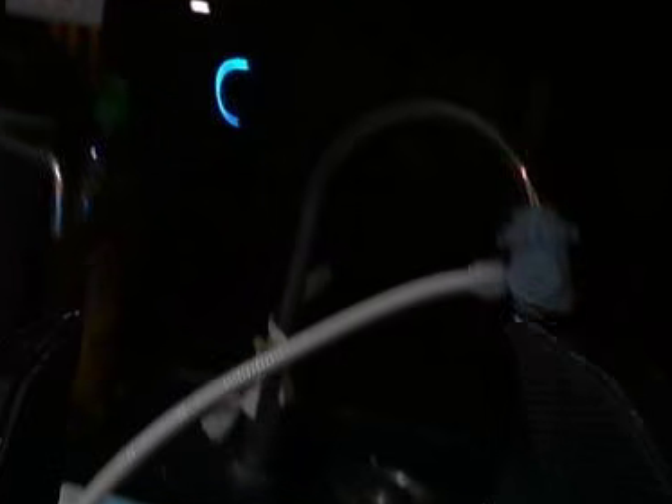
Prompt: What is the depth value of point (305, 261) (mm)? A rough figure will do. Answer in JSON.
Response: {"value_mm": 515}

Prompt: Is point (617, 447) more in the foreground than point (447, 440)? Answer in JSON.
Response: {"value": true}

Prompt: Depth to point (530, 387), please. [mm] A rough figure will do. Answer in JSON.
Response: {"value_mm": 102}

